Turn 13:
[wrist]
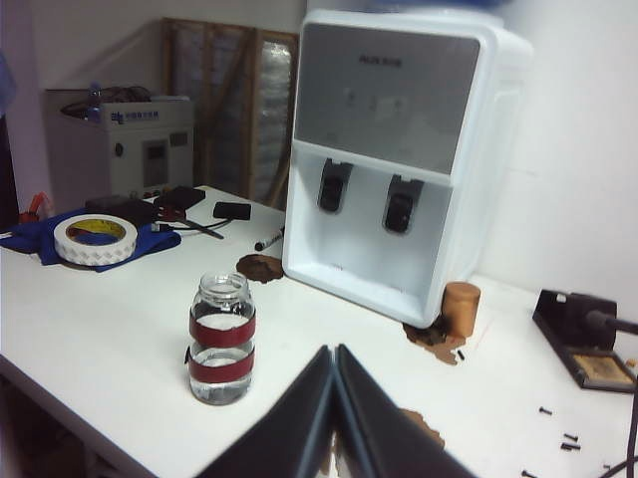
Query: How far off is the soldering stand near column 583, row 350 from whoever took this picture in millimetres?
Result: 578
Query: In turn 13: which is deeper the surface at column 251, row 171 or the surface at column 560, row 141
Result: surface at column 251, row 171
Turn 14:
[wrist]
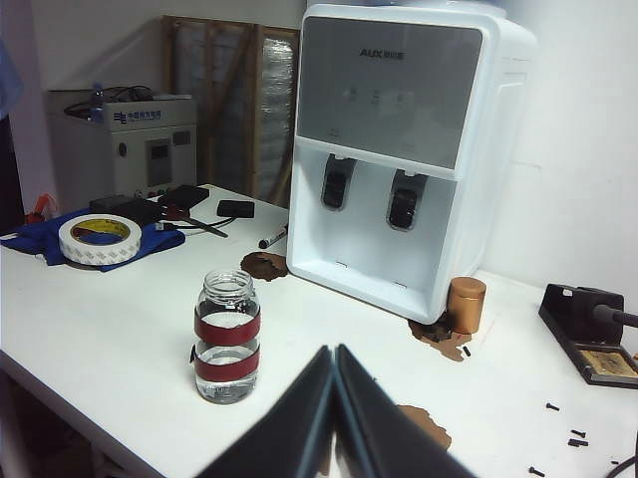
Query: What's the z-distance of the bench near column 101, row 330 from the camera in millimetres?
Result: 541
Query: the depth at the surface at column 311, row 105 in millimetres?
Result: 586
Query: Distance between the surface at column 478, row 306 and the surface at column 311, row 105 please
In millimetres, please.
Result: 343
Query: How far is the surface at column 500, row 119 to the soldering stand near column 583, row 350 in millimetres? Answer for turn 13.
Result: 312
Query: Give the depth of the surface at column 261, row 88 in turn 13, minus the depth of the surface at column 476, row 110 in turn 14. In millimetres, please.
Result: 1749
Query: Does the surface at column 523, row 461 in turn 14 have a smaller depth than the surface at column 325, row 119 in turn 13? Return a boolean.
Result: true
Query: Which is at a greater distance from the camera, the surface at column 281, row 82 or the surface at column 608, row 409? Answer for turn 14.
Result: surface at column 281, row 82
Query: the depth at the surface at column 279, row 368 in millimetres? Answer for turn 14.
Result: 510
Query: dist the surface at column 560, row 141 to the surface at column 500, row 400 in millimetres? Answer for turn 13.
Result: 386
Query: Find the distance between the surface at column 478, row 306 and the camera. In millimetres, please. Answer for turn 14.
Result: 600
